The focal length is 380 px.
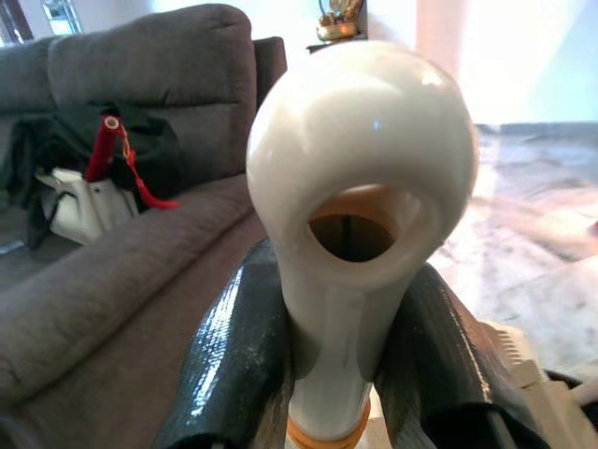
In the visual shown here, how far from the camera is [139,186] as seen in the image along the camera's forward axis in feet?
2.522

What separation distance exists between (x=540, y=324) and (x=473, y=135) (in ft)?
4.083

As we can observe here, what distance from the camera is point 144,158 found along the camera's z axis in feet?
2.659

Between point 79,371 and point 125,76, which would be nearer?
point 79,371

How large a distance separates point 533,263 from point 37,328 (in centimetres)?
143.5

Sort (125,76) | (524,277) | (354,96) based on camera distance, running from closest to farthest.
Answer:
(354,96) → (125,76) → (524,277)

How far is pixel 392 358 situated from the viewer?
2.81 inches

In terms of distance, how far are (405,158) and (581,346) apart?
122.9 cm

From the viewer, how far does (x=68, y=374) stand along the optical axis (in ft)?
1.811

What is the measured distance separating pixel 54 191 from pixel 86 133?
0.567ft

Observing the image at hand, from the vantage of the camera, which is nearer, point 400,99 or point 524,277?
point 400,99

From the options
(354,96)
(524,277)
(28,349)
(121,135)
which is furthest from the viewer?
(524,277)

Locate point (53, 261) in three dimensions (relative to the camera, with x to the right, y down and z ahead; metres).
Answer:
(-0.565, 0.087, 0.859)

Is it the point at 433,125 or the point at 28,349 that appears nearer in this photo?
the point at 433,125

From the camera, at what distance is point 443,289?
8.2cm

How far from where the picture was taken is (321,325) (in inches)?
2.49

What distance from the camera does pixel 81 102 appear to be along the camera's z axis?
3.594 ft

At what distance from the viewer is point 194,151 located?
2.901ft

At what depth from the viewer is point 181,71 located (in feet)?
2.868

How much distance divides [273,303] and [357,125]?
33 millimetres

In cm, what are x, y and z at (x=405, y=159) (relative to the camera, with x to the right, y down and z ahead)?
(1.8, -1.1, 6.5)

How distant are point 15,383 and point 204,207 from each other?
0.439 meters

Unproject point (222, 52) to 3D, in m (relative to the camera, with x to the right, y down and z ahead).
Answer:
(-0.181, -0.386, 0.861)
